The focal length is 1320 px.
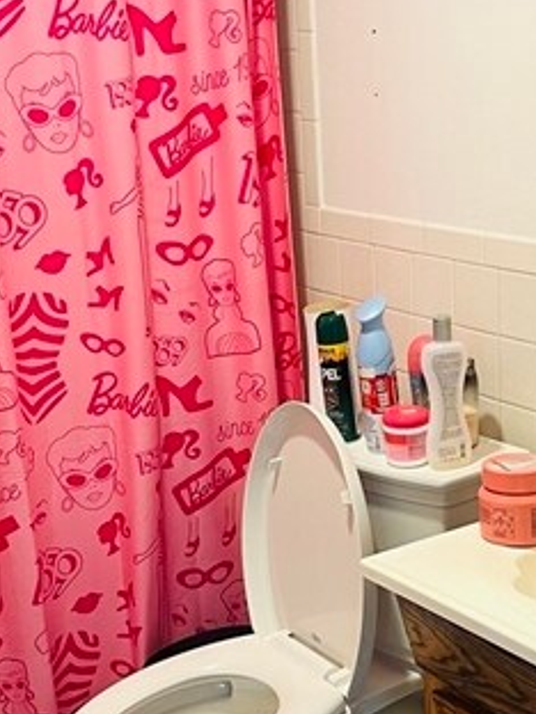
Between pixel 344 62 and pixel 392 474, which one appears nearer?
pixel 392 474

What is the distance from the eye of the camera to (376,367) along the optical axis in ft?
7.09

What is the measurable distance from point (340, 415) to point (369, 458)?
0.15 meters

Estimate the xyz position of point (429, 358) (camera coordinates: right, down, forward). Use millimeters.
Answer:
(246, 2, 2004)

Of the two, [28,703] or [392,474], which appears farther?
[28,703]

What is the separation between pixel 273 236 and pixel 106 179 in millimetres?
376

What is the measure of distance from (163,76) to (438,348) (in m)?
0.74

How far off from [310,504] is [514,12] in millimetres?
833

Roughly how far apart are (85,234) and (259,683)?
82cm

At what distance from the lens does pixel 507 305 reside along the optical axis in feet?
6.91

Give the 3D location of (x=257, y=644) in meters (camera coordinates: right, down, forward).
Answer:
(-0.02, 0.49, 2.24)

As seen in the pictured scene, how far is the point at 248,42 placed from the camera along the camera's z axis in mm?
2429

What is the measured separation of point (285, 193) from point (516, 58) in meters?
0.64

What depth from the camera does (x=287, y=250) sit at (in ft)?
8.39

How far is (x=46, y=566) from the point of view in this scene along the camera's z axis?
2.41m

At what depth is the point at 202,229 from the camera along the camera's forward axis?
8.04 feet

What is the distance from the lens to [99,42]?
7.48ft

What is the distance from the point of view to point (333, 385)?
2232 millimetres

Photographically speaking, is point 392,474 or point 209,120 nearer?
point 392,474

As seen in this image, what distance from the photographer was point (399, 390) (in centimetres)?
220

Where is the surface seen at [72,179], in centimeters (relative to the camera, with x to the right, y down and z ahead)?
(-33, -30, 229)
